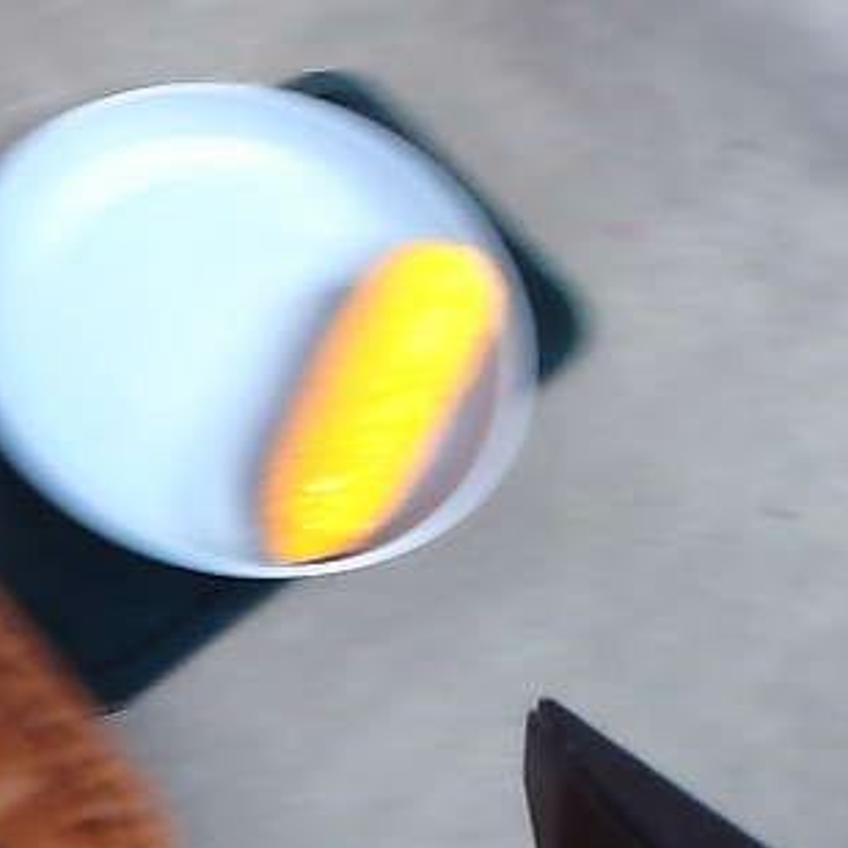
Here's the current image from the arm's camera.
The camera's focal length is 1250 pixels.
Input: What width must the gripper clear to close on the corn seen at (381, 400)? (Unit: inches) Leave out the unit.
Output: 2.3
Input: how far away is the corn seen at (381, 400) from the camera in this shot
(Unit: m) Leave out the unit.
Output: 0.421
